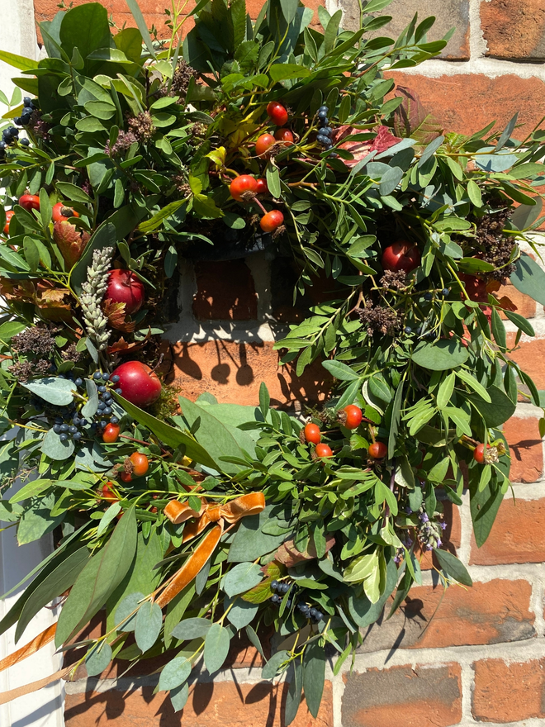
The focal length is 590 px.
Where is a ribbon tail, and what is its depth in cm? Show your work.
Pixel: (191, 567)
Edge pixels: (159, 605), (222, 528)
Size in pixels = √((222 − 159)² + (605 − 528)²) = 99 px
Actual size ≈ 6.8 cm
Depth = focal length × actual size ÷ size in pixels = 590 × 6.8 ÷ 99 = 40.5 cm
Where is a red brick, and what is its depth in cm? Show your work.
Pixel: (456, 617)
Edge pixels: (367, 632), (528, 605)
Size in pixels = √((528 − 367)² + (632 − 605)²) = 163 px
Actual size ≈ 14.8 cm
Depth = focal length × actual size ÷ size in pixels = 590 × 14.8 ÷ 163 = 53.6 cm
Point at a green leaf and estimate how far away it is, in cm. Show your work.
Pixel: (98, 578)
Edge pixels: (57, 646), (133, 506)
Size in pixels = √((133 − 57)² + (646 − 506)²) = 159 px
Actual size ≈ 10.2 cm
Depth = focal length × actual size ÷ size in pixels = 590 × 10.2 ÷ 159 = 37.8 cm
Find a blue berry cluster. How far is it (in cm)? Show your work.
Pixel: (289, 602)
Edge pixels: (271, 585), (321, 619)
Size in pixels = √((321 − 271)² + (619 − 585)²) = 60 px
Actual size ≈ 4.4 cm
Depth = focal length × actual size ÷ size in pixels = 590 × 4.4 ÷ 60 = 43.3 cm
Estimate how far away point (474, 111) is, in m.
0.525
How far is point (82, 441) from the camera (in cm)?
40.5
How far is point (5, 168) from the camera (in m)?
0.393
